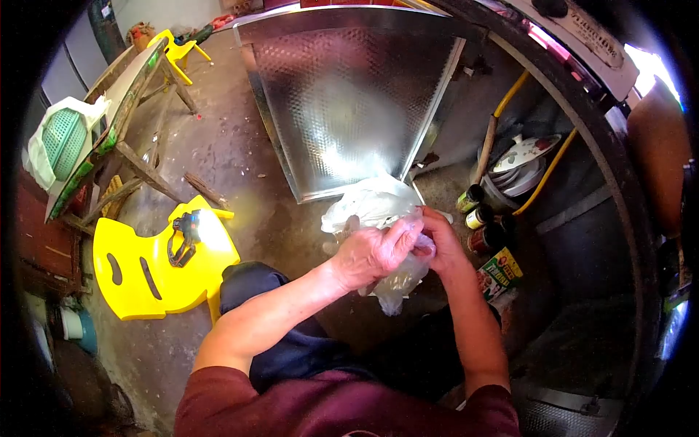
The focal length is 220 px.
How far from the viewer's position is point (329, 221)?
432 mm

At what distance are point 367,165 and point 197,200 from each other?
1.804ft

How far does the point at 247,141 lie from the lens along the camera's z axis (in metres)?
0.932

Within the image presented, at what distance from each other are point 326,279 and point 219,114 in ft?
3.965

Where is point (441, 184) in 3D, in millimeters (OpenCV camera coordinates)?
(305, -116, 770)

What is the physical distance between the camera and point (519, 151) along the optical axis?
0.488 m

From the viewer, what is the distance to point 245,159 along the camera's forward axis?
2.941ft

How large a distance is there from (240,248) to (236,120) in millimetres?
698

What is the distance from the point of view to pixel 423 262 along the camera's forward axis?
32.1 centimetres

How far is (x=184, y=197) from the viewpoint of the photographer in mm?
792

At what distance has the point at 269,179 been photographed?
868 millimetres

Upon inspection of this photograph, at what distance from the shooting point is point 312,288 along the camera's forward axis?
0.951ft

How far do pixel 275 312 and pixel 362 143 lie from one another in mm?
565

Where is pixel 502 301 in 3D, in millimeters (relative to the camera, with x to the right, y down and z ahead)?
(454, 266, 559)

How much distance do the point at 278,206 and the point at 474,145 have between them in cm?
77.6

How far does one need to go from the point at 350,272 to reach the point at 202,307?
71.2 cm

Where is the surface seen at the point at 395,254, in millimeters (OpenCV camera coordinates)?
(48, 49, 284)

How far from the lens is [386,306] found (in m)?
0.389
